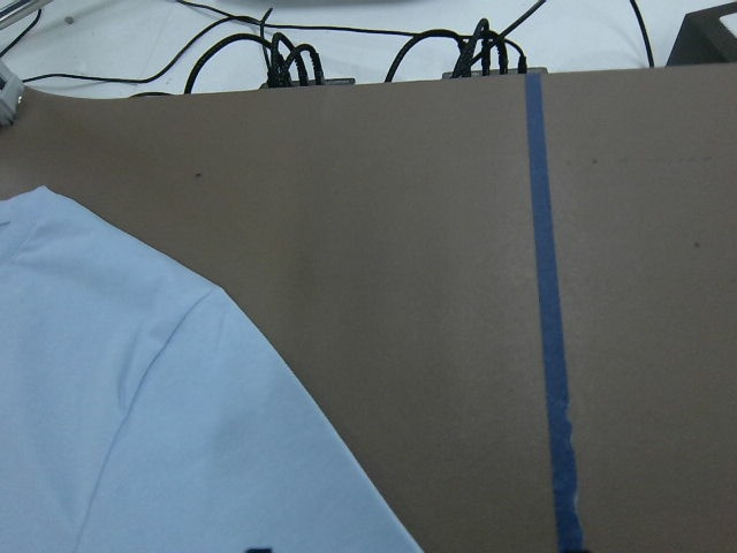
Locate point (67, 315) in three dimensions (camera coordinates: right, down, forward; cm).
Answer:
(-17.6, 2.3, 30.9)

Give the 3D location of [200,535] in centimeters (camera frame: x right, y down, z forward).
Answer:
(-7.6, 11.6, 23.8)

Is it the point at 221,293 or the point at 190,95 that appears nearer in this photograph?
the point at 221,293

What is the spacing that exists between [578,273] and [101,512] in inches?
10.26

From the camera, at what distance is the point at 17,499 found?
25.6 cm

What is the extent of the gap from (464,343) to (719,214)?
0.506ft

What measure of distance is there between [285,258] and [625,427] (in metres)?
0.194

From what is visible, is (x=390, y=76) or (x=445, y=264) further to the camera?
(x=390, y=76)

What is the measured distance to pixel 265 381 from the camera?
271mm

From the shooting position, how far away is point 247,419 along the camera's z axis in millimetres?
262

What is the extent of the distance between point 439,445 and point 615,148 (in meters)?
0.203

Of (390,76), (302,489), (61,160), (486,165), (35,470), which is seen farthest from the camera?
(390,76)

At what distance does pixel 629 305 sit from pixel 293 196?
0.199 m

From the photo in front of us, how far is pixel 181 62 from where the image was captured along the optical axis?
589 mm

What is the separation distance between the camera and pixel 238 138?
36.3 centimetres

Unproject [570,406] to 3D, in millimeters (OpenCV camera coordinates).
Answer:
(92, 60, 243)

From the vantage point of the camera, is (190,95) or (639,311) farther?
(190,95)

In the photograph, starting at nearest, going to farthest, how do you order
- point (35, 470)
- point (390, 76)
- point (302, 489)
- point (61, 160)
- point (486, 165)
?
point (302, 489), point (35, 470), point (486, 165), point (61, 160), point (390, 76)

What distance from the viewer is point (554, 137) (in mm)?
324

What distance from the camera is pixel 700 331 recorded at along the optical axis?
0.252 metres

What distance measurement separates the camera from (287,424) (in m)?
0.258

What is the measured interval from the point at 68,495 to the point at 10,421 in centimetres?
5.9

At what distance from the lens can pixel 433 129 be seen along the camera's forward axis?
1.121ft
